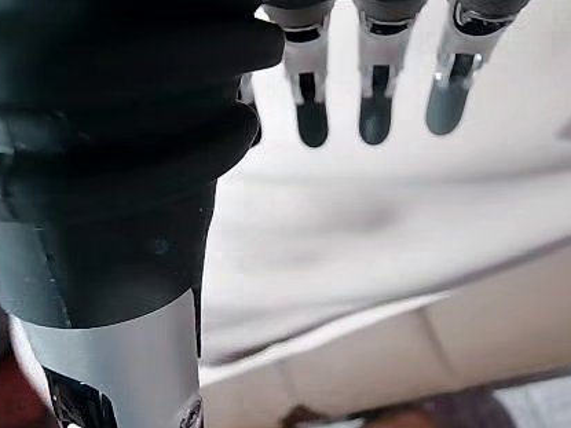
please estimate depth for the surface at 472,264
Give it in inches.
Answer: 12.4 in from the camera.
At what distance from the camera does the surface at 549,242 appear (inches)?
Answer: I'd say 11.6 in.
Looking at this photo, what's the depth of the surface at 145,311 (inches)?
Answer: Its depth is about 2.8 in.
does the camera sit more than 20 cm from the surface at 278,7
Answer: No
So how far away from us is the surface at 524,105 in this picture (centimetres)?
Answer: About 21.7 cm from the camera.
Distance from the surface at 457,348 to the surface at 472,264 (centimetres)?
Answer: Roughly 11.7 cm.
